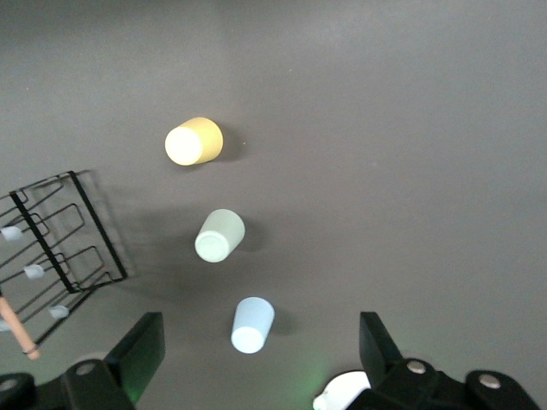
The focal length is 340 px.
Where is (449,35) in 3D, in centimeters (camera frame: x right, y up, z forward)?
(26.0, 25.0, 48.7)

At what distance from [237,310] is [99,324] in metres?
0.314

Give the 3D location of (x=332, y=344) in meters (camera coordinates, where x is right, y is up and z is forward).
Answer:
(0.120, -0.285, 0.675)

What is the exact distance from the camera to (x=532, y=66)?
1.602 feet

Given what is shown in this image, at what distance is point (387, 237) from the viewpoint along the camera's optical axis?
0.593 metres

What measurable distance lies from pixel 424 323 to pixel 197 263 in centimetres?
45.5

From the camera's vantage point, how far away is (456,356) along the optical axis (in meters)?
0.655

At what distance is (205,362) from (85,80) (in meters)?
0.599

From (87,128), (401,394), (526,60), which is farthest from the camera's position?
(87,128)

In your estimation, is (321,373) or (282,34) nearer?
(282,34)

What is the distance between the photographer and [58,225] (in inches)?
25.68

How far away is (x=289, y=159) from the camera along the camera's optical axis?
1.862 feet

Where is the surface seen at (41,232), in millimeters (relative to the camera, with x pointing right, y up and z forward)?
(-458, -55, 661)

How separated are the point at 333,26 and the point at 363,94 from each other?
11.0cm

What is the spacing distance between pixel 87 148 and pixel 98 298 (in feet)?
1.026

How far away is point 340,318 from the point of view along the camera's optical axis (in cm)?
65.5

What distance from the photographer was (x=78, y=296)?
696 mm

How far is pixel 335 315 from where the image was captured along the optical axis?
0.653 meters

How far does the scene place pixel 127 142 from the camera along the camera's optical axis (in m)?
0.587

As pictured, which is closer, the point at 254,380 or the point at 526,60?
the point at 526,60

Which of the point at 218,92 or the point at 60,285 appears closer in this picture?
the point at 218,92

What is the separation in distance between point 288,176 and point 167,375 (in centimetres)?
53.3

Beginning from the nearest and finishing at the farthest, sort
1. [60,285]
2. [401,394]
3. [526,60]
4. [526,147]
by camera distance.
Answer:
1. [401,394]
2. [526,60]
3. [526,147]
4. [60,285]
